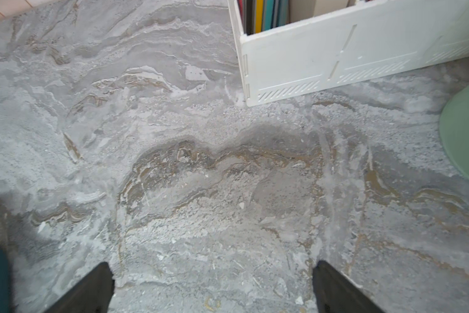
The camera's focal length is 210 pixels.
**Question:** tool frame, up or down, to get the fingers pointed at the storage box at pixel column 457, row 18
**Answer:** For pointing at the storage box at pixel column 457, row 18, the required vertical shift in the gripper's own frame is up.

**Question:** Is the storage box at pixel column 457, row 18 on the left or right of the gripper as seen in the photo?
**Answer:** From the hand's current position, the storage box at pixel column 457, row 18 is to the right.

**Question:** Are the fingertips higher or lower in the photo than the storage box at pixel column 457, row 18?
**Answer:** The fingertips are lower in the photo.

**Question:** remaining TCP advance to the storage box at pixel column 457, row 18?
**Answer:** The storage box at pixel column 457, row 18 lies ahead of the gripper tips, along the gripper axis, by 11.9 cm.

